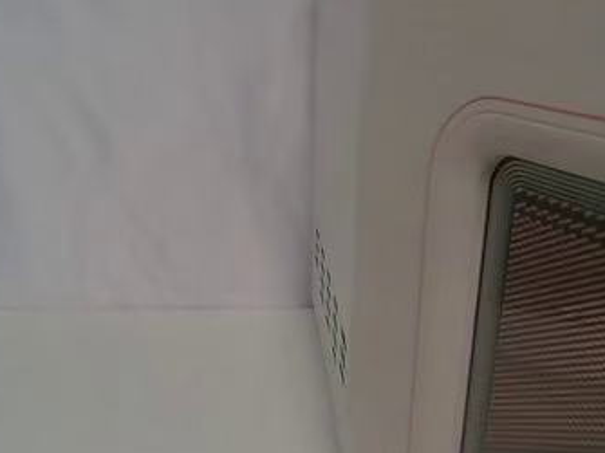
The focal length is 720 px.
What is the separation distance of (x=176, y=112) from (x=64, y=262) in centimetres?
14.3

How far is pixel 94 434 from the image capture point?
407 mm

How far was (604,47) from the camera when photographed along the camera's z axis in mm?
142

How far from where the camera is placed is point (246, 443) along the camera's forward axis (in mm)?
401

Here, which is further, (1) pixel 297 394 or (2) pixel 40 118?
(2) pixel 40 118

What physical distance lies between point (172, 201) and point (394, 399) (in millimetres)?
319

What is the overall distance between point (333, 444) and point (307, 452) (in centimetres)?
1.5

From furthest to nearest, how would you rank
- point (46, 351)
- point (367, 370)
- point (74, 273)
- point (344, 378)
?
point (74, 273) > point (46, 351) > point (344, 378) > point (367, 370)

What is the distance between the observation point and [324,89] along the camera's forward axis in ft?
1.466

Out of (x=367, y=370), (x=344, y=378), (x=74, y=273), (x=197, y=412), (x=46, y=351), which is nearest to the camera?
(x=367, y=370)

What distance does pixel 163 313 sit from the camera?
0.552m

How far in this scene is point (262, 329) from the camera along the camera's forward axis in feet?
1.748

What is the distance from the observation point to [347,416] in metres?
0.321

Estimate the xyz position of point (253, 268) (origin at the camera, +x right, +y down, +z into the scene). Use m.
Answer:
(-0.037, 0.032, 0.554)

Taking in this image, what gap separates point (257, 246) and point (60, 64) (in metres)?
0.184

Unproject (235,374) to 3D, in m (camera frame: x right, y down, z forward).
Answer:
(-0.044, 0.098, 0.471)

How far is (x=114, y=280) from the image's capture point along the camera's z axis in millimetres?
553

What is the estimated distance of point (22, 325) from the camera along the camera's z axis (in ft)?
1.739

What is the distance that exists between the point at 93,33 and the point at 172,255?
163 mm

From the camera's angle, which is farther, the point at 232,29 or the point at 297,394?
the point at 232,29

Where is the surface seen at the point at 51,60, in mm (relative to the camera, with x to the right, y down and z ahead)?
(-167, -110, 502)

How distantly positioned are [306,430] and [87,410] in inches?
5.19

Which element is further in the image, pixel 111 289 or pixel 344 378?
pixel 111 289
